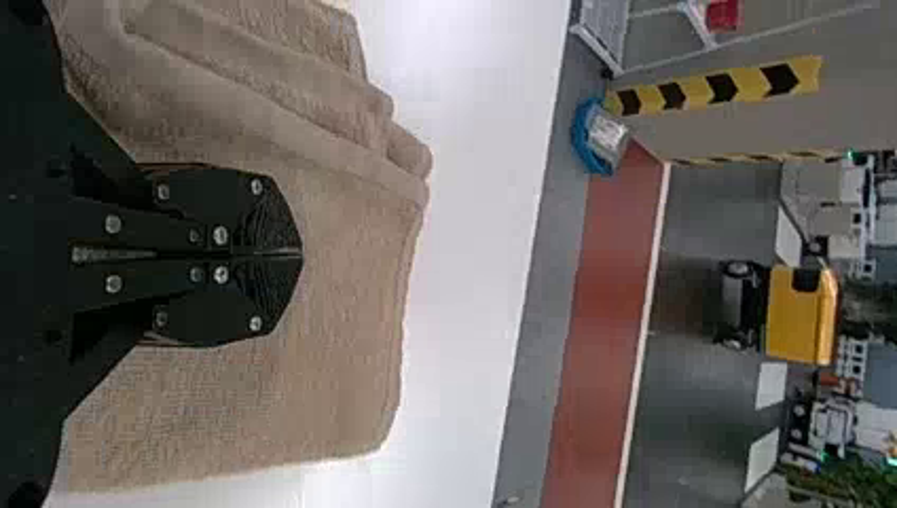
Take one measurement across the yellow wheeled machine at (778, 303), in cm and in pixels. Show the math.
Physical size ≈ 70.5 cm
Opposite edges: (773, 356), (782, 266)
Size in the image = sqrt((782 - 773)^2 + (356 - 266)^2) = 90 px
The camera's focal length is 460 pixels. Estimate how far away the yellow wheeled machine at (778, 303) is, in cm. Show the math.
Distance from the camera = focal length * physical size / size in the image = 460 * 70.5 / 90 = 360.3 cm
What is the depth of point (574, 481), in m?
2.205
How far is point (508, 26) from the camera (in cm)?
35.8
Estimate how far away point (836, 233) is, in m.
6.194
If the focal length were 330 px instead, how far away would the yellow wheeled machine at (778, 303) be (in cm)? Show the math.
Distance from the camera = focal length * physical size / size in the image = 330 * 70.5 / 90 = 258.5 cm
